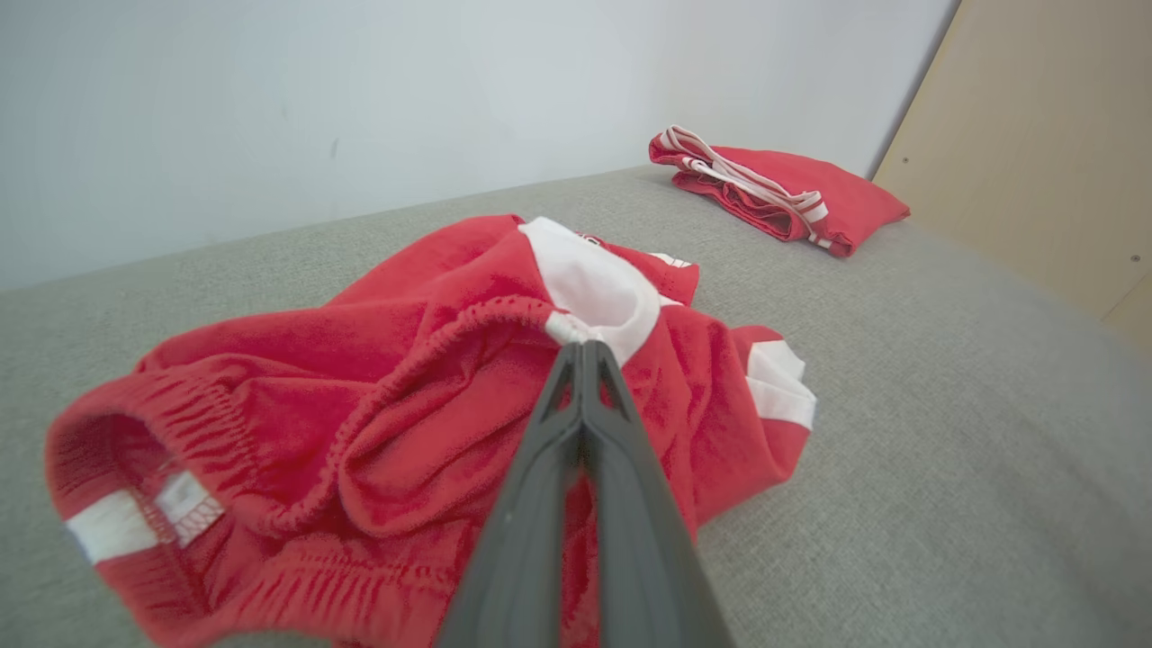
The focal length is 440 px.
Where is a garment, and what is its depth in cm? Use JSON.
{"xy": [838, 208], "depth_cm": 34.5}
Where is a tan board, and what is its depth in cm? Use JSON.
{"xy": [1018, 160], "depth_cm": 83.0}
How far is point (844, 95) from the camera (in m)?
0.850
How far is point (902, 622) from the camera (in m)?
0.143
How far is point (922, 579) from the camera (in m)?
0.156
